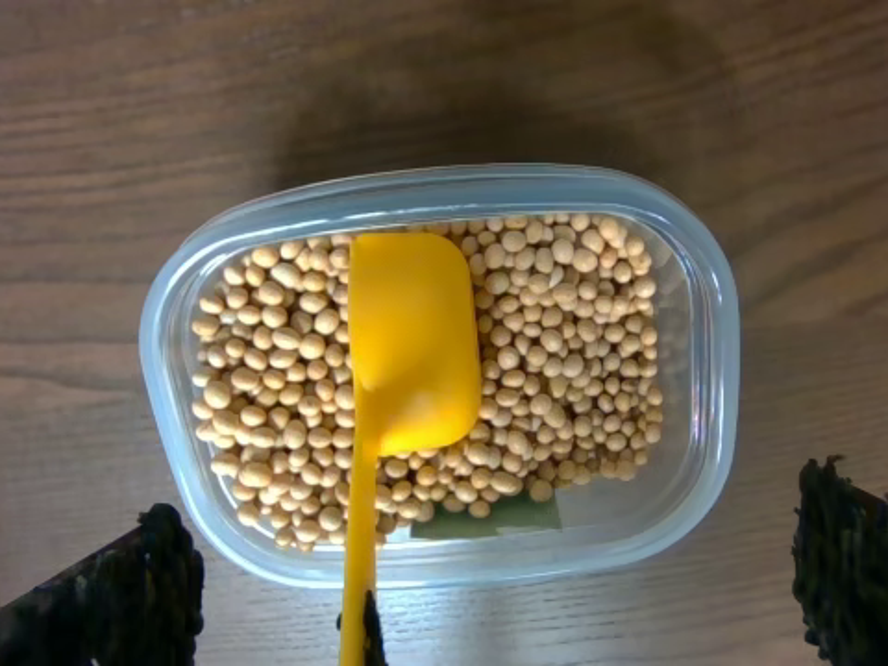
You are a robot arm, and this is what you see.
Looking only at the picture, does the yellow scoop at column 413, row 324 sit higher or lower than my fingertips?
Higher
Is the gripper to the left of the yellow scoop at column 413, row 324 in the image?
No
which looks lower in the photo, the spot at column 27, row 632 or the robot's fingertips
The spot at column 27, row 632
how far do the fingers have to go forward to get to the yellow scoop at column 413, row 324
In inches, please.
Around 2.8 inches
